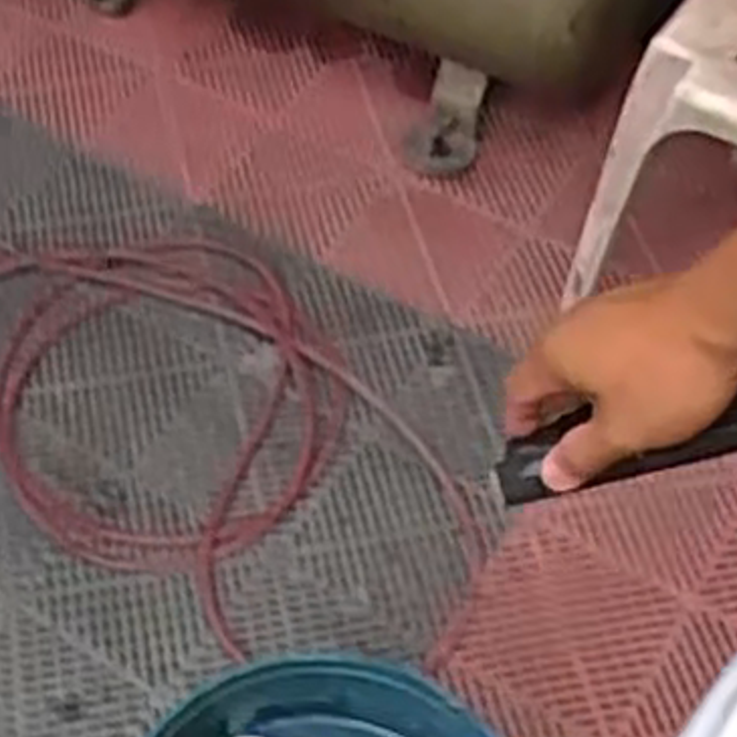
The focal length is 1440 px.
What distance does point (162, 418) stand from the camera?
1.70 meters

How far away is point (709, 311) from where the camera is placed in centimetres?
61.3

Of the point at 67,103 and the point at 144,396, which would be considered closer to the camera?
the point at 144,396

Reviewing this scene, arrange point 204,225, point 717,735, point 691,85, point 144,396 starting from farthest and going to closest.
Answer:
point 204,225
point 144,396
point 691,85
point 717,735

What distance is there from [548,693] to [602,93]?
87.8cm

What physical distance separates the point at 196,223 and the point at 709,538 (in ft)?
2.56

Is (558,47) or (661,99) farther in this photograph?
(558,47)

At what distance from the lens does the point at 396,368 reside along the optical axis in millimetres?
1753

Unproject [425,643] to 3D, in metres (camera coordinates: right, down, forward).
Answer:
(0.057, 0.285, 1.523)

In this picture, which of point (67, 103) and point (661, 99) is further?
point (67, 103)

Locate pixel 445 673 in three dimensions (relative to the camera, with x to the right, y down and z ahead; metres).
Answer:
(0.077, 0.312, 1.502)

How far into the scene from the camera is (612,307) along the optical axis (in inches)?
25.73

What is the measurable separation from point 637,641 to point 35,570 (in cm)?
64.5

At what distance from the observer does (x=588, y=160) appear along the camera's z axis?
6.484ft

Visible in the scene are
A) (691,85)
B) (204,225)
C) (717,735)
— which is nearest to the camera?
(717,735)

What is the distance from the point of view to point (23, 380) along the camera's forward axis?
1.75 meters

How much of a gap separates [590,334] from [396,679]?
55.9 cm

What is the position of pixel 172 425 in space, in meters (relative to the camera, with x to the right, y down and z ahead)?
(-0.232, 0.066, 1.695)

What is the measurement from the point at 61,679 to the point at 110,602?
0.323ft

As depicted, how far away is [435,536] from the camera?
63.28 inches

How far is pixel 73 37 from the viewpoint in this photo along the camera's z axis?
2223mm

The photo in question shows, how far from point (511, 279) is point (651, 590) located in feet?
1.54

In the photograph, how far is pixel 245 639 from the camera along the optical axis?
59.91 inches
